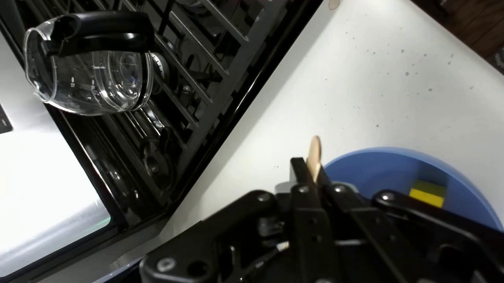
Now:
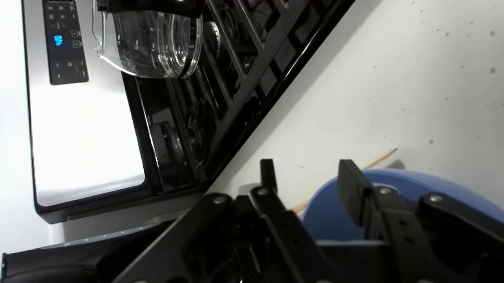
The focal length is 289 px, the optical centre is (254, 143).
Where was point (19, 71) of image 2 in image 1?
out of view
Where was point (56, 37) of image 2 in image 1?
out of view
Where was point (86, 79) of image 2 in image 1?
[10, 128]
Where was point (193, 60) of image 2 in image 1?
[146, 91]
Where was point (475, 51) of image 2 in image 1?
[394, 62]
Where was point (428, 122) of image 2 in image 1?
[373, 113]
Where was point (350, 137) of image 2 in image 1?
[315, 134]
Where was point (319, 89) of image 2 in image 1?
[281, 101]
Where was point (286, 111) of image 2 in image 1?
[252, 123]
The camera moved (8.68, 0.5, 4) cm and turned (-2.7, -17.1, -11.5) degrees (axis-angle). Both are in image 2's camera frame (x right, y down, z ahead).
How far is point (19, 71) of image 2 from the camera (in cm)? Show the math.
In image 1: out of view, so can't triangulate
Estimated depth ≈ 59.1 cm
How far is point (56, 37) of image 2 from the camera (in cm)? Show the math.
In image 1: out of view, so can't triangulate
Estimated depth ≈ 62.1 cm
